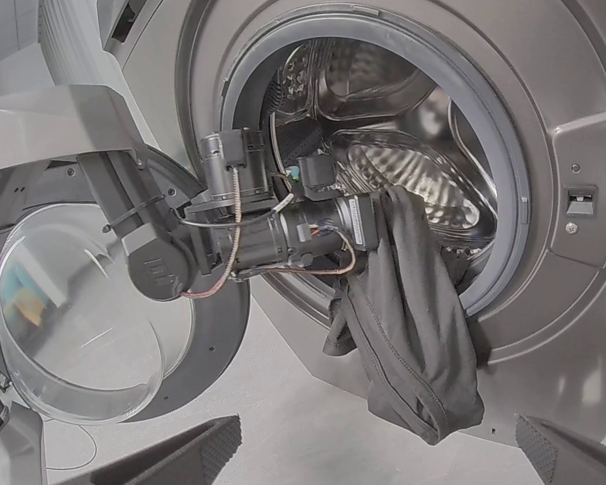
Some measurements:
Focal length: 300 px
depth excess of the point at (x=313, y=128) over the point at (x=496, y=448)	212 mm.
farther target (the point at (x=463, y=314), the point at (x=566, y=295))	The point at (x=463, y=314).
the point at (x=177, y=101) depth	337 mm.
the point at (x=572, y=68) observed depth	100 mm.
